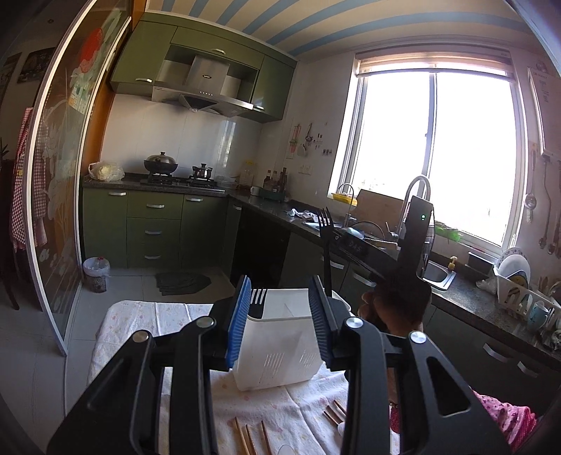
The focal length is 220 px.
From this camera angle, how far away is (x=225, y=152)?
2.268 meters

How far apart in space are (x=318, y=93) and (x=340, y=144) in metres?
0.642

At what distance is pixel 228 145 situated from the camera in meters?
2.265

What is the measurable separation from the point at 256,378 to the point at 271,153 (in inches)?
88.13

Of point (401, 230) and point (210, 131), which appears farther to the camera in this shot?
point (210, 131)

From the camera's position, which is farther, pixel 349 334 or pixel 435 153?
pixel 435 153

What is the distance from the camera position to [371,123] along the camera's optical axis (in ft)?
4.814

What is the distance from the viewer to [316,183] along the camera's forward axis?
5.920 feet

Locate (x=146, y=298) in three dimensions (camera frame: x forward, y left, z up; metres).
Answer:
(1.351, 0.996, -0.524)

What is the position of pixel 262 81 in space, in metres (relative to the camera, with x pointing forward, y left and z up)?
(1.807, 0.160, 1.497)

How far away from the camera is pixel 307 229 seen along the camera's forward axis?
107.6 cm

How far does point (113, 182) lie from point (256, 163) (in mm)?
1581

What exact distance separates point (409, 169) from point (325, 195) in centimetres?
72.2

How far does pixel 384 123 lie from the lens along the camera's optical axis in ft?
4.510

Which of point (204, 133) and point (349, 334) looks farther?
point (204, 133)

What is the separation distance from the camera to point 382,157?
141.5 cm

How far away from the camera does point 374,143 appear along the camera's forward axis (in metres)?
1.467
